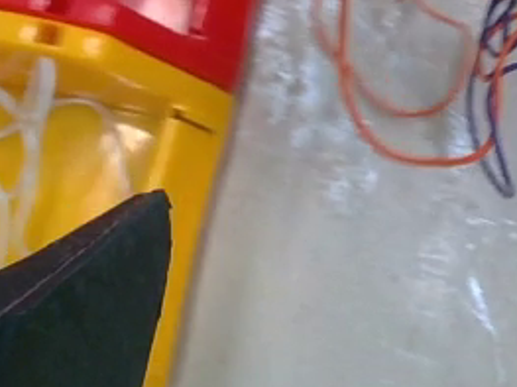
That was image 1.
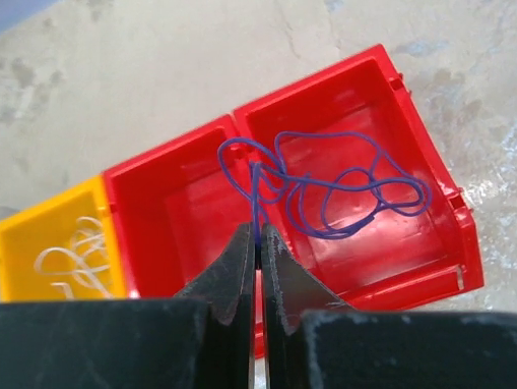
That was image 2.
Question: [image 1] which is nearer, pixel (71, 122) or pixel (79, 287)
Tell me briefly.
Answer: Measured from the camera, the closer of pixel (71, 122) and pixel (79, 287) is pixel (79, 287).

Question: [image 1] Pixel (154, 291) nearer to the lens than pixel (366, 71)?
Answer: Yep

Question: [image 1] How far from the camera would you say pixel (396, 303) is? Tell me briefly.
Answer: In camera coordinates, pixel (396, 303) has a depth of 316 millimetres.

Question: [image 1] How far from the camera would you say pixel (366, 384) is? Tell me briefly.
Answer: The camera sees pixel (366, 384) at a depth of 313 millimetres.

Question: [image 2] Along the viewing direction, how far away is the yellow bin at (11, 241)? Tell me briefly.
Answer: The camera is separated from the yellow bin at (11, 241) by 352 millimetres.

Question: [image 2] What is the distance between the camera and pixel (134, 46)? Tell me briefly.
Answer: The depth of pixel (134, 46) is 442 millimetres.

